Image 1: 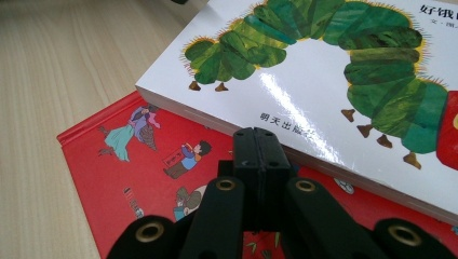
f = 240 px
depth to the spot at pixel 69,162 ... 12 cm
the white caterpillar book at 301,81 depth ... 12 cm
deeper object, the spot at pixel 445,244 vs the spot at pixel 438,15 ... the spot at pixel 438,15
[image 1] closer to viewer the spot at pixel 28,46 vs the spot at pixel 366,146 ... the spot at pixel 366,146
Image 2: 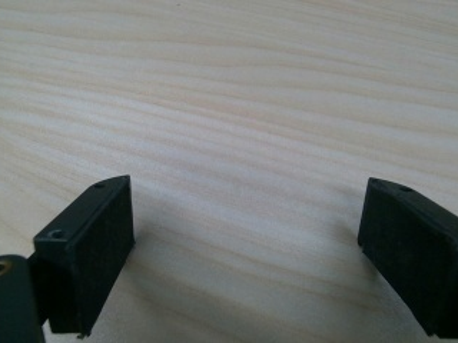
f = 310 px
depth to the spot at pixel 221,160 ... 12 cm
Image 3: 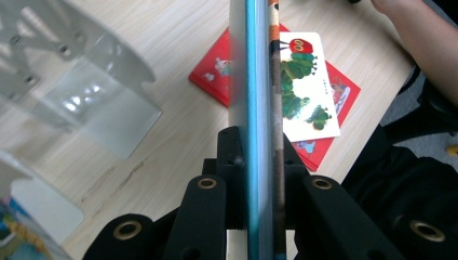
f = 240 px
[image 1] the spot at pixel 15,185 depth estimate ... 13 cm
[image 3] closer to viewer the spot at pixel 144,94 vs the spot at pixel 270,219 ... the spot at pixel 270,219
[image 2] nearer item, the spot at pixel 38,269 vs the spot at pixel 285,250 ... the spot at pixel 38,269
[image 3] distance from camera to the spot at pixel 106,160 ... 31 cm
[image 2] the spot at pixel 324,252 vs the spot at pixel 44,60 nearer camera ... the spot at pixel 324,252
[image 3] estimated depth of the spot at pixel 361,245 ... 5 cm
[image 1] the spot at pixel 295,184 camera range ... 6 cm
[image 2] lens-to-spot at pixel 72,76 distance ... 14 cm
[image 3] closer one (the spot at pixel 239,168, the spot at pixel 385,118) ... the spot at pixel 239,168
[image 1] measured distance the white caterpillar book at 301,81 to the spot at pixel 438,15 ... 9 cm
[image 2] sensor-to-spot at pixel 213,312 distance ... 9 cm
